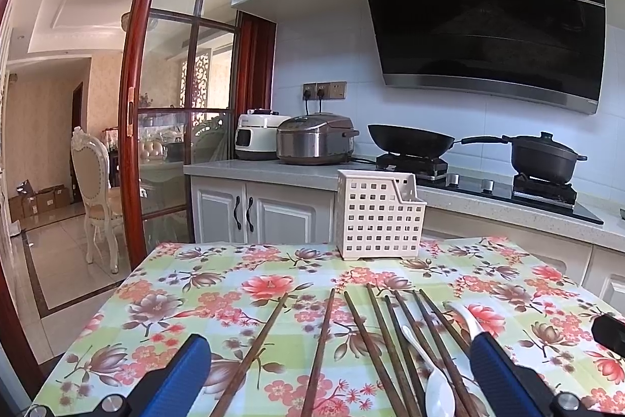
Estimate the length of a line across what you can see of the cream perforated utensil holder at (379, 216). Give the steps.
Physical size ≈ 14.5 cm
Edge pixels: (377, 256), (382, 172)
Size in the image = √((382 - 377)² + (256 - 172)²) = 84 px
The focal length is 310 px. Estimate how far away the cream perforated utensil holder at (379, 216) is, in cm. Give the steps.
Distance from the camera = focal length · physical size / size in the image = 310 · 14.5 / 84 = 53.5 cm
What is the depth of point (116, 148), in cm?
352.3
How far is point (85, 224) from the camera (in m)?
1.942
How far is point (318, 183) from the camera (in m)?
0.901
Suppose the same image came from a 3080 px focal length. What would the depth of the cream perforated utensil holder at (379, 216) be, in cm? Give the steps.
Distance from the camera = focal length · physical size / size in the image = 3080 · 14.5 / 84 = 531.7 cm
